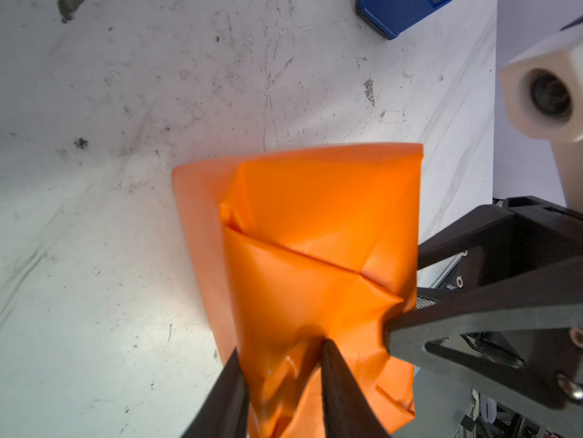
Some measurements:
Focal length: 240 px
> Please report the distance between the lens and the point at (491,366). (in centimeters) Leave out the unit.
10.8
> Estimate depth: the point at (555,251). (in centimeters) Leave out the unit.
11.0
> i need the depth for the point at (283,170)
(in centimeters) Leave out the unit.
6.9
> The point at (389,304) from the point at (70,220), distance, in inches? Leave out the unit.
7.0
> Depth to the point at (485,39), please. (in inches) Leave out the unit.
15.8
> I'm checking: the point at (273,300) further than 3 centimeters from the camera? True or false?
true
